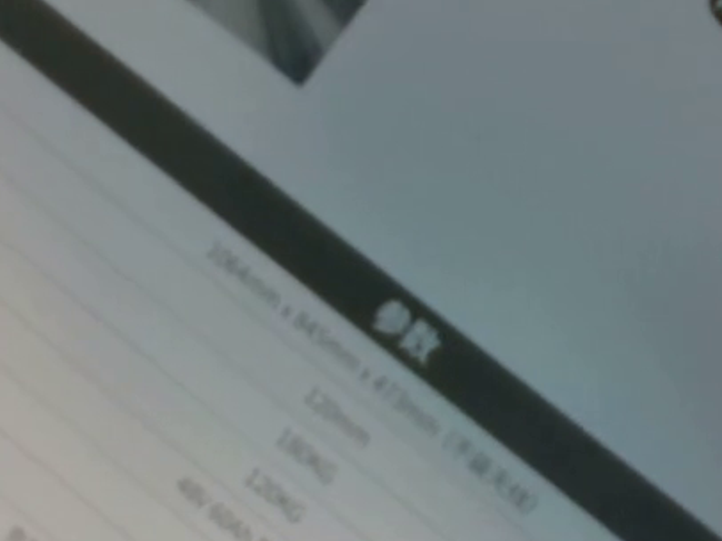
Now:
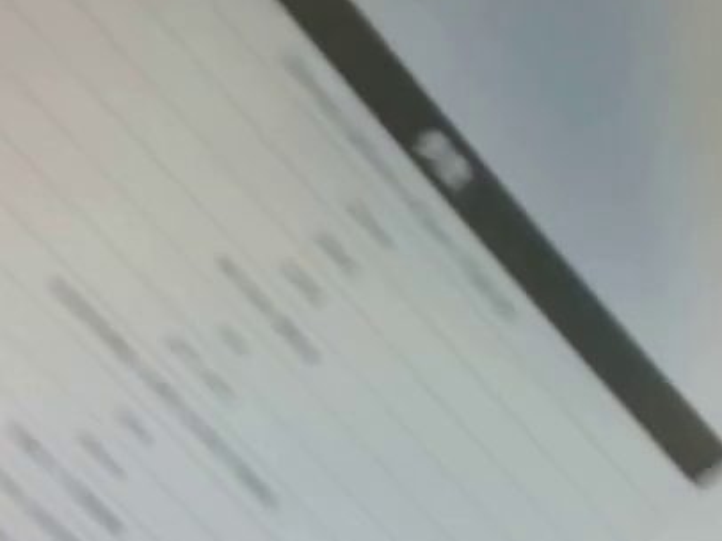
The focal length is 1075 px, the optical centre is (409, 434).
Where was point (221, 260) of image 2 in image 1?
[184, 487]
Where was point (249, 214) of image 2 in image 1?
[206, 431]
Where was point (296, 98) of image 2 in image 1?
[236, 298]
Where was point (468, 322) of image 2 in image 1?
[472, 513]
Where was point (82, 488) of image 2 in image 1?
out of view
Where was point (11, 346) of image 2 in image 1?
out of view
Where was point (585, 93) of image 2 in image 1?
[559, 223]
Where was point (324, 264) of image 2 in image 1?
[295, 472]
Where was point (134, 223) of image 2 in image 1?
[89, 463]
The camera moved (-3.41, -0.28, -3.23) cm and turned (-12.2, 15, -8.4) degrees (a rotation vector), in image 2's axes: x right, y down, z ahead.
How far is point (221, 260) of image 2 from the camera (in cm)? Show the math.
Same point in image 1: (184, 487)
Lens distortion: small
Without the rotation = (184, 487) rotated by (12.2, -15, 8.4) degrees = (-129, 190)
Parallax in x = -129 - 221 = -350 px
Pixels from centre = -129 - 409 = -538 px
Depth = (focal length * move right - pixels from centre * move ahead) / parallax = (1075 * (-3.41) - (-538) * (-3.23)) / (-350) = (-3665.75 - 1737.74) / (-350) = -5403.49 / (-350) = 15.4 cm
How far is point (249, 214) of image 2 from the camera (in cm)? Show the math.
Same point in image 1: (206, 431)
Lens distortion: small
Without the rotation = (206, 431) rotated by (12.2, -15, 8.4) degrees = (-98, 131)
Parallax in x = -98 - 249 = -347 px
Pixels from centre = -98 - 409 = -507 px
Depth = (focal length * move right - pixels from centre * move ahead) / parallax = (1075 * (-3.41) - (-507) * (-3.23)) / (-347) = (-3665.75 - 1637.61) / (-347) = -5303.36 / (-347) = 15.3 cm
